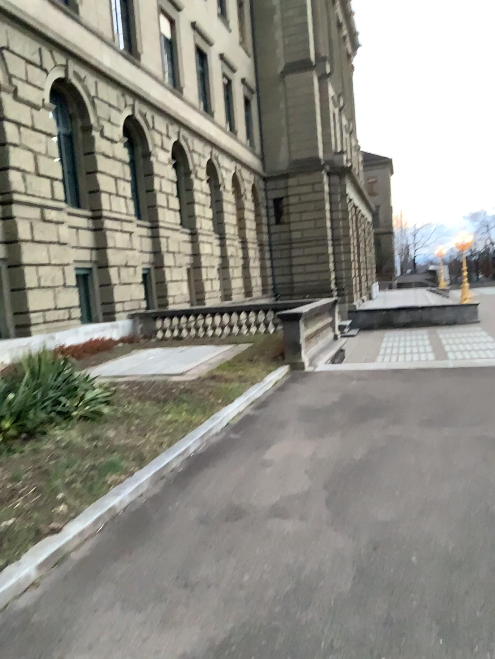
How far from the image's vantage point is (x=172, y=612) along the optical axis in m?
2.64

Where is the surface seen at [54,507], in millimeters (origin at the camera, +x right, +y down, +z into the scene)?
(-1346, 1296, 3834)

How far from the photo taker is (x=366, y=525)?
3.44 meters

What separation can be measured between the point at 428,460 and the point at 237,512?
178 cm

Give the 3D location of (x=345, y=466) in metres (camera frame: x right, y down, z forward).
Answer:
(0.84, 1.22, 4.62)

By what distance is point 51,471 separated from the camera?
445 cm

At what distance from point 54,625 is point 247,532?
4.12ft

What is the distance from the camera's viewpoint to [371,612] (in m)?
2.55

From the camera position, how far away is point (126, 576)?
118 inches

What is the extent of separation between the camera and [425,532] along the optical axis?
3.29 meters

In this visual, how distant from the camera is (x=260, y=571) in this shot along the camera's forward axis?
9.71ft

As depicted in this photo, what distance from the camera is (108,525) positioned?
3715 mm

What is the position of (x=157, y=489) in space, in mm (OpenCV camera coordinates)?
(-711, 1333, 4367)

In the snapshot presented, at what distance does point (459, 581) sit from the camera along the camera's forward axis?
2.76 meters
